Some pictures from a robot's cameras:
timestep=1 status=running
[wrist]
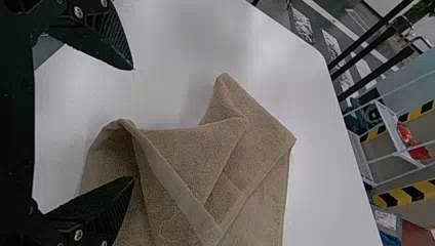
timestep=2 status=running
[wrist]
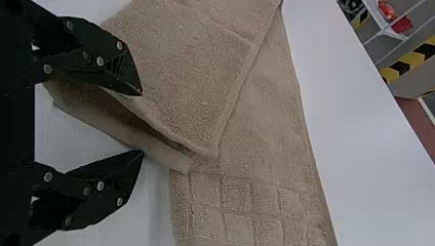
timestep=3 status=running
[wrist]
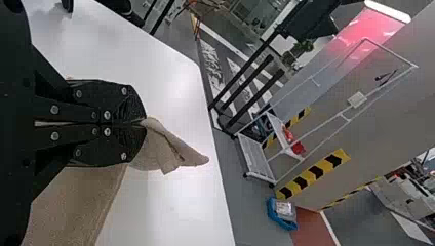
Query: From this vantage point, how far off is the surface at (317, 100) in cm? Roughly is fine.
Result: Approximately 239 centimetres.
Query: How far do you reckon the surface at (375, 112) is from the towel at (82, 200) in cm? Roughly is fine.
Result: Approximately 217 centimetres.
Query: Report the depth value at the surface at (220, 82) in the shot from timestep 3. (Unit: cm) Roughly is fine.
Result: Approximately 354 centimetres.
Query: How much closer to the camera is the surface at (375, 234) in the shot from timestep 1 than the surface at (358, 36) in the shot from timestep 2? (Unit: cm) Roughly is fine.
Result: 177 centimetres.
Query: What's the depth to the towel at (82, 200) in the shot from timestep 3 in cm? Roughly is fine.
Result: Approximately 32 centimetres.
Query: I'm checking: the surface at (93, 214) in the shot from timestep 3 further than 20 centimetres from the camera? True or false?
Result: True.
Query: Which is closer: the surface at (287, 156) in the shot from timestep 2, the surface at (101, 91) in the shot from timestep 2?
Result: The surface at (101, 91) in the shot from timestep 2.
